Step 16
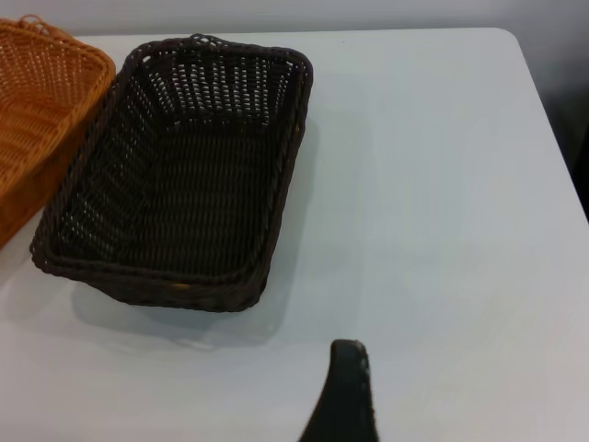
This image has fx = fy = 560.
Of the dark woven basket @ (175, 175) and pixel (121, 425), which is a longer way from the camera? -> The dark woven basket @ (175, 175).
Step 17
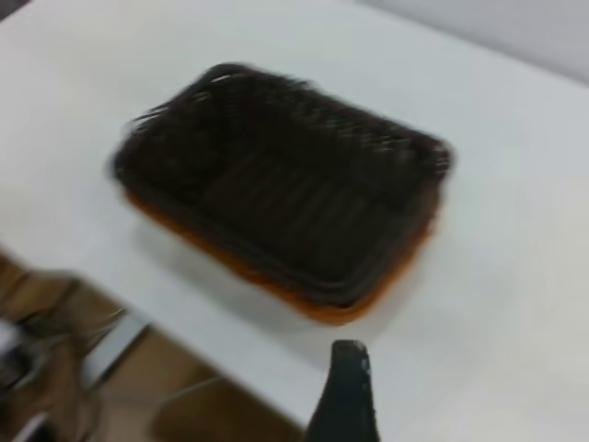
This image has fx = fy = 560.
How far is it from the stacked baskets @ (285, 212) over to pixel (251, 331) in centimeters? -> 14.6 centimetres.
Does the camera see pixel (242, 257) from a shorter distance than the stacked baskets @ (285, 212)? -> Yes.
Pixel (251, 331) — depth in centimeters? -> 58.4 centimetres.
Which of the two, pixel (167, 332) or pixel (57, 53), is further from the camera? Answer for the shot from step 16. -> Pixel (57, 53).
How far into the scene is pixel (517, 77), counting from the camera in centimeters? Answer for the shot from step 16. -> 69.2 centimetres.
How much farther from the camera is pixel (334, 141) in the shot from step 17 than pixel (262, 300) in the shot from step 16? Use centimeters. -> 9.9 centimetres.
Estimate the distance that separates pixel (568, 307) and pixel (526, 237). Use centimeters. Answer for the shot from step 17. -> 8.9 centimetres.
